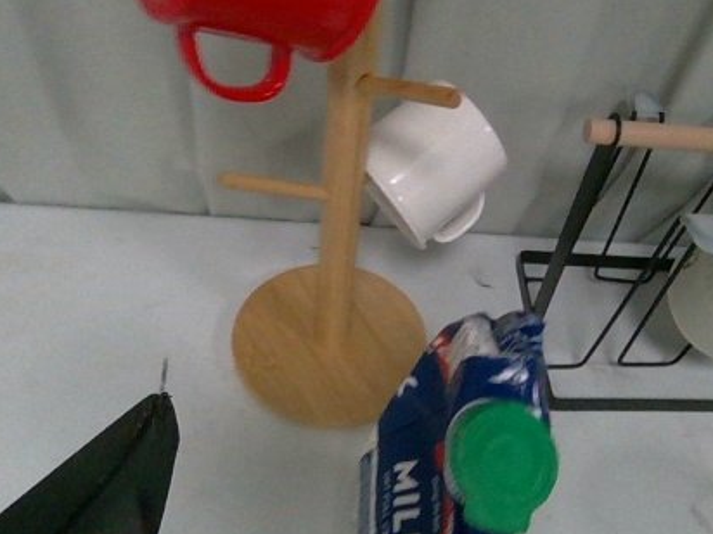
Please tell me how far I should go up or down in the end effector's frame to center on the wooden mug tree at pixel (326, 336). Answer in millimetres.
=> The up/down move of the end effector in its own frame that lines it up with the wooden mug tree at pixel (326, 336) is 184mm down.
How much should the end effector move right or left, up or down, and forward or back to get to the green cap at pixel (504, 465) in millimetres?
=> Roughly 23mm to the right, 70mm down and 53mm forward.
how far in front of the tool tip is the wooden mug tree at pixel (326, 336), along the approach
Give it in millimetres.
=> Approximately 264mm.
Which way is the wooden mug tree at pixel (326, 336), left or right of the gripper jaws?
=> Looks like left.
